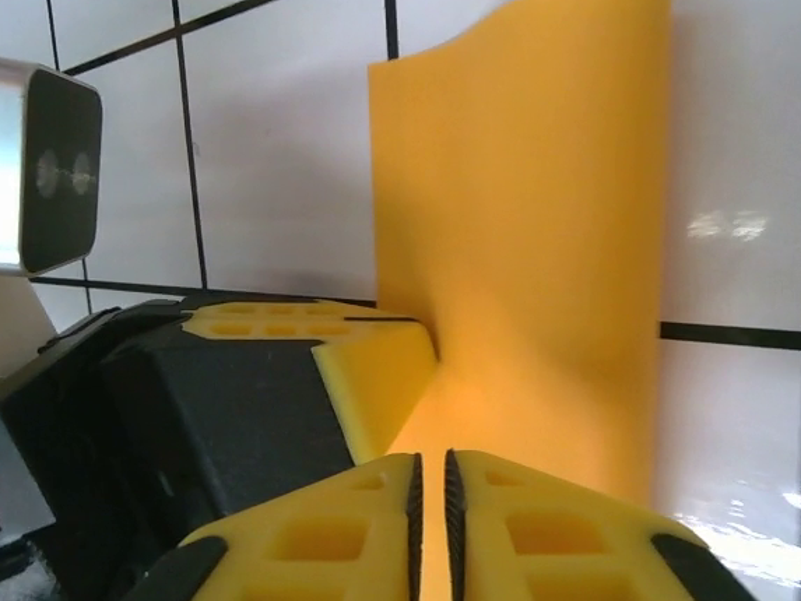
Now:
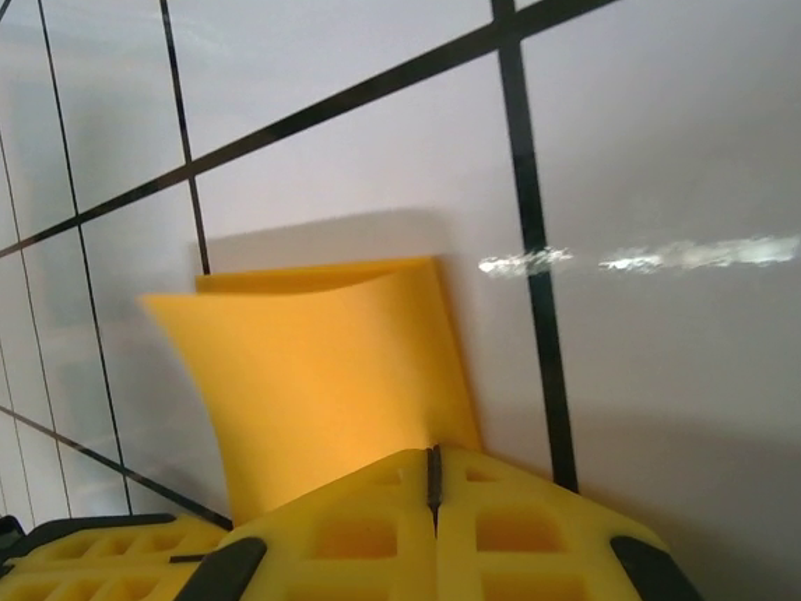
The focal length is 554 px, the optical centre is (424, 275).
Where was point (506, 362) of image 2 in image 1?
[780, 69]
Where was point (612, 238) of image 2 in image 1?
out of view
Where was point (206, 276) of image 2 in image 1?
[391, 61]
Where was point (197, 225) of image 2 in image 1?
[387, 8]
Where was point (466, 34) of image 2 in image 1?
out of view
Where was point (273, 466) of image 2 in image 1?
[452, 232]
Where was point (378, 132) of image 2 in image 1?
out of view
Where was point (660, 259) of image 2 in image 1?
out of view
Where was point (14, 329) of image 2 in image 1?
hidden
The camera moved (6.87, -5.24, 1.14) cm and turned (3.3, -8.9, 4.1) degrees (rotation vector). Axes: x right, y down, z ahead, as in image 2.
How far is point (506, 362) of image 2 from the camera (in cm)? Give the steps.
Same point in image 1: (780, 69)
Lens distortion: small
With the camera's turn undone = (780, 69) rotated by (-3.3, 8.9, -4.1) degrees = (889, 52)
Shift in x = 889 - 506 = 383 px
Pixels from centre = 889 - 424 = 465 px
Depth = (focal length * move right - pixels from centre * move ahead) / shift = (554 * 6.87 - 465 * 1.14) / 383 = (3805.98 - 530.1) / 383 = 3275.88 / 383 = 8.6 cm
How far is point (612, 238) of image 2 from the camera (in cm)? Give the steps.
Same point in image 1: out of view, so can't triangulate
Depth ≈ 7.0 cm
